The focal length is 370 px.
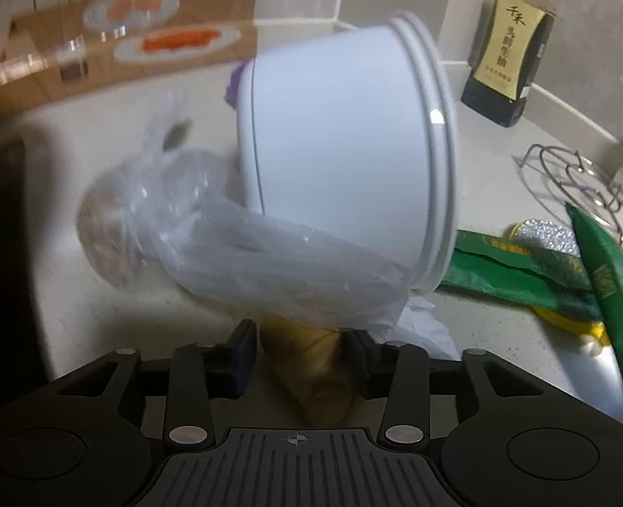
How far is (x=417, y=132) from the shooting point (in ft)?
0.385

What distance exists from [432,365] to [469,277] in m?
0.114

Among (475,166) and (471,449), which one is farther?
(475,166)

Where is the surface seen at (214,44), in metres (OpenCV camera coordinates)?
(-0.120, -0.261, 0.396)

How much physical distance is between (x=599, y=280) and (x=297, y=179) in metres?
0.171

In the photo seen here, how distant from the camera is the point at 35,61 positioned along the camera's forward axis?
27.2 cm

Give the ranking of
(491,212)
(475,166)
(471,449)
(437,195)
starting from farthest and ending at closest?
(475,166) → (491,212) → (437,195) → (471,449)

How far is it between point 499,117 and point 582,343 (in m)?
0.339

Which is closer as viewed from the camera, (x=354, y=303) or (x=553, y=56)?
(x=354, y=303)

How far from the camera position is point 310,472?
5.3 centimetres

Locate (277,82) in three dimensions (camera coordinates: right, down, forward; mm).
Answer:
(-13, -66, 131)

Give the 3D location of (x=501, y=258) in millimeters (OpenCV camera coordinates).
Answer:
(113, 4, 198)

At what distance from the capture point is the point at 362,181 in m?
0.126

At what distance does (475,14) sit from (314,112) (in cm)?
42.3

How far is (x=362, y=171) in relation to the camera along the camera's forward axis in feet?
0.410

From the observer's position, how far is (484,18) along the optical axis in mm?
381

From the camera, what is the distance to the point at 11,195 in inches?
8.35

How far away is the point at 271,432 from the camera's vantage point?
6.3cm

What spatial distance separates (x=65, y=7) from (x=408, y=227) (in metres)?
0.407

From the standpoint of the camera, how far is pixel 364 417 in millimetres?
152

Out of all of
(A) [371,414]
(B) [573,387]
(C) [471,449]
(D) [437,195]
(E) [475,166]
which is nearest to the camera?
(C) [471,449]

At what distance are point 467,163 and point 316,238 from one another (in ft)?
0.881

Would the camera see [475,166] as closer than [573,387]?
No
